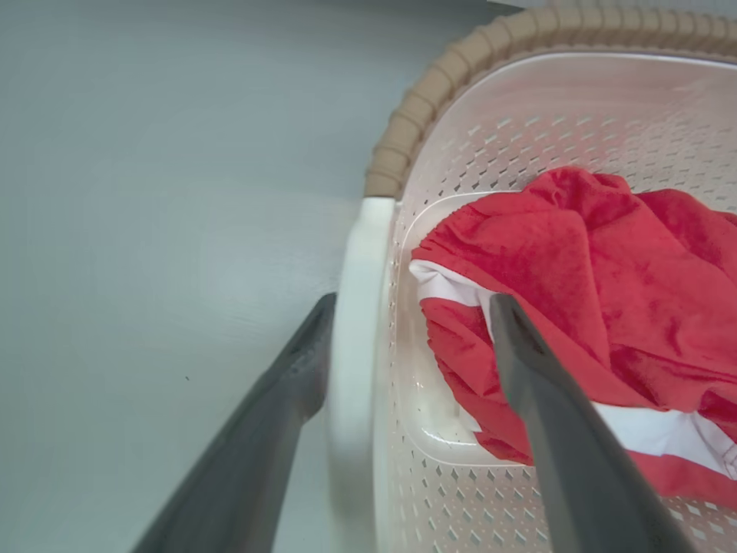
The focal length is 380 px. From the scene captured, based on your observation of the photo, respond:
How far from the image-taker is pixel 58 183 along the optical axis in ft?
0.807

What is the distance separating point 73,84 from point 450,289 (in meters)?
0.260

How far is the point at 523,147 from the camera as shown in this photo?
0.578 ft

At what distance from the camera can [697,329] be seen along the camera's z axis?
0.152 meters

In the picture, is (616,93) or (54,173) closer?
(616,93)

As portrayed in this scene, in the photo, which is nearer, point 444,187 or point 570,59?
point 570,59

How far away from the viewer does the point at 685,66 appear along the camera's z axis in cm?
12.1

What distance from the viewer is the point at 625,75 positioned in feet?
0.426

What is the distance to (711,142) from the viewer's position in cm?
17.0

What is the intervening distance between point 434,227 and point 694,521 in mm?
224

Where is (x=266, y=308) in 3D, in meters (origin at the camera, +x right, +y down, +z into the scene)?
(-0.064, 0.021, 0.247)

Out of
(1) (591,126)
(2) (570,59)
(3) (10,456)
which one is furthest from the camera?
(3) (10,456)

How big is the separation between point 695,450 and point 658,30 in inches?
7.74

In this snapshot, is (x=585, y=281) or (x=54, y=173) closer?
(x=585, y=281)

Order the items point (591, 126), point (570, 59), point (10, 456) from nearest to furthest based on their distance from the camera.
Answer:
point (570, 59) < point (591, 126) < point (10, 456)

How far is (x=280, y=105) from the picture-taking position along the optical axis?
257 mm

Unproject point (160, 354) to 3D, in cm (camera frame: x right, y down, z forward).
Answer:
(-12.6, 4.8, 24.2)

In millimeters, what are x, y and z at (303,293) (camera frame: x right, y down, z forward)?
(-41, 11, 248)

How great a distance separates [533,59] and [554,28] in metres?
0.011

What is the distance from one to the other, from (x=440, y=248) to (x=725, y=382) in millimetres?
148

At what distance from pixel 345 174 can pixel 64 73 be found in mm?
180

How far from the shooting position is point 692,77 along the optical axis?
0.127 meters

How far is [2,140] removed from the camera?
0.244m
